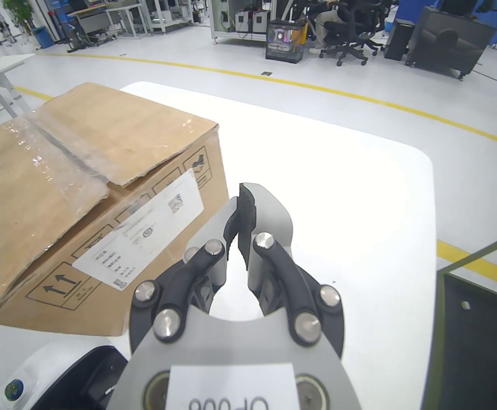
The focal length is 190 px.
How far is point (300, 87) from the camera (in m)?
1.961
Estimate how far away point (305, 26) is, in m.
2.157
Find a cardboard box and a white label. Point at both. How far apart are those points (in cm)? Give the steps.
Cardboard box: at (137, 144), depth ≈ 18.7 cm
White label: at (118, 258), depth ≈ 17.1 cm
Offset across the image ≈ 11.0 cm
Depth offset = 18.7 − 17.1 = 1.6 cm
Straight-line distance = √(offset across the image² + depth offset²) = √(11.0² + 1.6²) = 11.1 cm
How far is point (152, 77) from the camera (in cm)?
233.8
